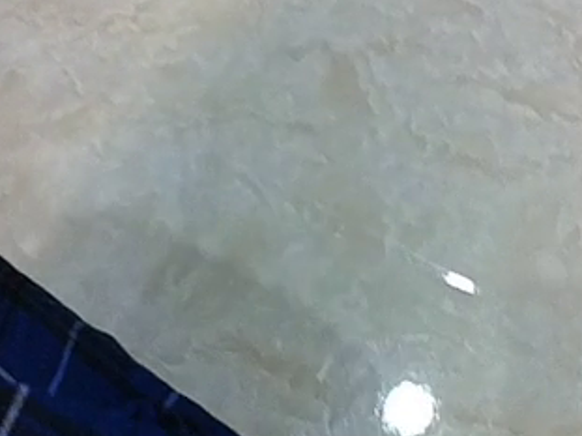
(1) How far off is pixel column 291, row 141 from whoever took this picture?
Solution: 35.5cm
(2) What's the z-distance of pixel column 519, row 234 from the camera?
Solution: 30.3cm
(3) I want to know how far pixel column 465, row 49 is from the camera.
Solution: 36.1cm
(4) Camera-to-pixel column 257, row 186 range?
Solution: 34.6cm
(5) Please determine how far apart pixel column 465, row 49 and pixel column 257, row 186 are.
Solution: 14.8cm
(6) How far does pixel column 519, row 234 sit from pixel column 322, row 433?
Solution: 13.5cm
